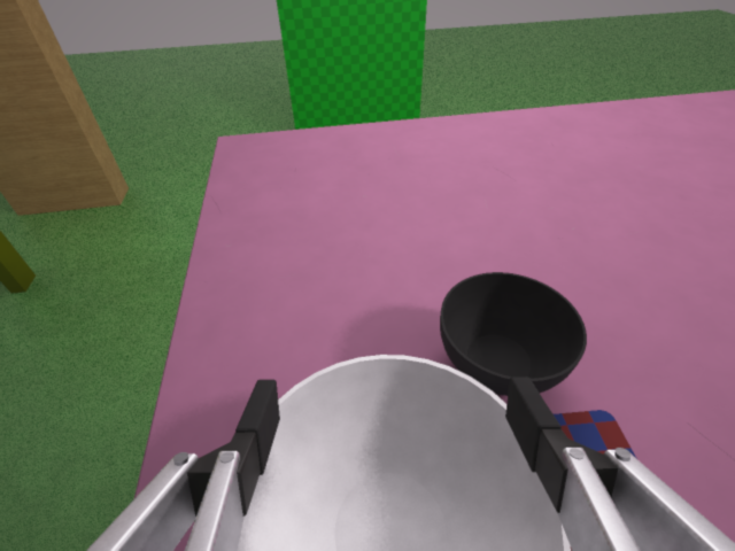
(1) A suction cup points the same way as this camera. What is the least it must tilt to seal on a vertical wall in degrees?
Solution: 44
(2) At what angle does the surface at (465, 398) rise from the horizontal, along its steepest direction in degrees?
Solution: 75
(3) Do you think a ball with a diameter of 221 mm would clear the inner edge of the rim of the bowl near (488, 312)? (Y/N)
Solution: N
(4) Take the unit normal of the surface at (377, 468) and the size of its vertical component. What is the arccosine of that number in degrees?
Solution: 12
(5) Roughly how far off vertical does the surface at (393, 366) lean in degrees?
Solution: 7
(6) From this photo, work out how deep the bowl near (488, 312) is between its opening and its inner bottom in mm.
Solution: 50
